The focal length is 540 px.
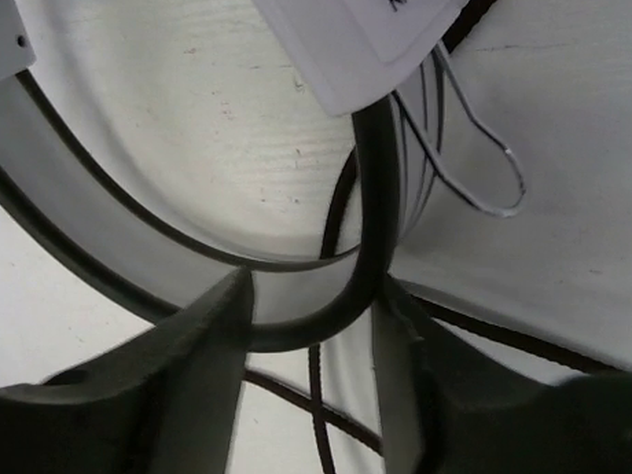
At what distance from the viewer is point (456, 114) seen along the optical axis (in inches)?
5.16

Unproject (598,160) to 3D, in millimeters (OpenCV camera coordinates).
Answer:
(64, -17, 119)

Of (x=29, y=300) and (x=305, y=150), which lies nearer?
(x=305, y=150)

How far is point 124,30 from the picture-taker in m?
0.18

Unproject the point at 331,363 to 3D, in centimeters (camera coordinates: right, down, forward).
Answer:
(0.6, 4.7, 20.1)

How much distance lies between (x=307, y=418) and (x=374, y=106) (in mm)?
166

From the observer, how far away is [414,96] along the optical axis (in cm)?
12.0

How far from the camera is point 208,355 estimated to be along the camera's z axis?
0.315 ft

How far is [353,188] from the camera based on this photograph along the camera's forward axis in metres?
0.16

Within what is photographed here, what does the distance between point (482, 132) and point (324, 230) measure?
0.196ft

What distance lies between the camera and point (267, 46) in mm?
151

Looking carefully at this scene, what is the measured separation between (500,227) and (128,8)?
0.436 feet

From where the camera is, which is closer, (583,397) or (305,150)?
(583,397)

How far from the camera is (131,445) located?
0.205 feet

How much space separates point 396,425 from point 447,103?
79 mm

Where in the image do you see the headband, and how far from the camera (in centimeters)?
(74, 195), 18.0 centimeters

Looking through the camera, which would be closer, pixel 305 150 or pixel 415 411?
pixel 415 411

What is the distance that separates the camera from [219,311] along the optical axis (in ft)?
0.36
